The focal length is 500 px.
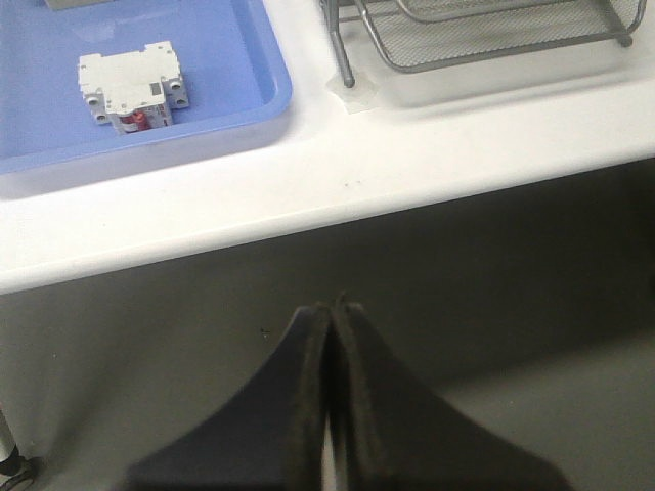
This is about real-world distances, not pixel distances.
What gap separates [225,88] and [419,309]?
846mm

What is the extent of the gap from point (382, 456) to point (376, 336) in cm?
4.0

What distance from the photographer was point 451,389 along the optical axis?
108.6 centimetres

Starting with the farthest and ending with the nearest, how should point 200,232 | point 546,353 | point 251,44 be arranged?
point 546,353, point 251,44, point 200,232

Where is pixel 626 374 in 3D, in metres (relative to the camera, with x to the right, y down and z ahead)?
(0.643, 0.328, 1.089)

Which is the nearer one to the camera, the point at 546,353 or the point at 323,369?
the point at 323,369

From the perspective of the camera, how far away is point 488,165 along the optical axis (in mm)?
407

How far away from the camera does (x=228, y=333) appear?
1163 millimetres

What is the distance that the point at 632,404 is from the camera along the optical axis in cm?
106.0

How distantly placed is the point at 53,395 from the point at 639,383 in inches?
49.51

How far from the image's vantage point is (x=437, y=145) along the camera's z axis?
0.42 m

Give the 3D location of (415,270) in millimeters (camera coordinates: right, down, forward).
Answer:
(208, 115, 1201)

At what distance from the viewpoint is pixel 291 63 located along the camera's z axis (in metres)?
0.47

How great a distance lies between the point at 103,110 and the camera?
0.40 m

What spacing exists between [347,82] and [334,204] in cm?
12.4

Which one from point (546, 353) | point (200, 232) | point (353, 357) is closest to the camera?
point (353, 357)

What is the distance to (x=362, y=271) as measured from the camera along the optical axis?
1.20 m

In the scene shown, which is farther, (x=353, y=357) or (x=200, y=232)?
(x=200, y=232)

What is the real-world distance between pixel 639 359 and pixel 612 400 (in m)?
0.12

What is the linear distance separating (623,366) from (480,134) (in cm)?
93.3

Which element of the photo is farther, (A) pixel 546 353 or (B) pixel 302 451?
(A) pixel 546 353

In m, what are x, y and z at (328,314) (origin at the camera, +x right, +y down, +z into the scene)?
(0.000, 0.021, 0.115)

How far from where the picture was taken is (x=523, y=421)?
3.446 feet
